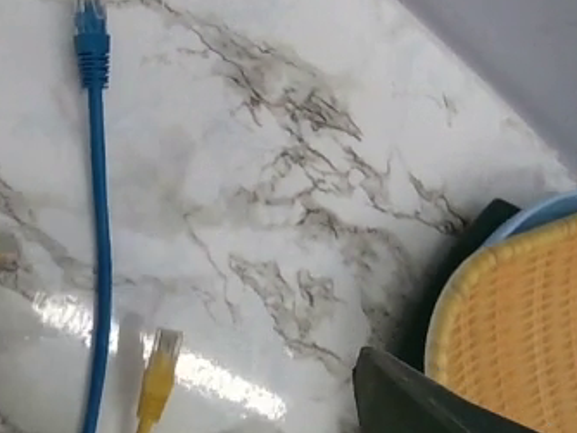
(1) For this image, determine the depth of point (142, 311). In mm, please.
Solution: 305 millimetres.
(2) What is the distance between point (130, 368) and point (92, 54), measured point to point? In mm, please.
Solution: 140 millimetres.
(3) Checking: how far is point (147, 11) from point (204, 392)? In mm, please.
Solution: 179 millimetres.
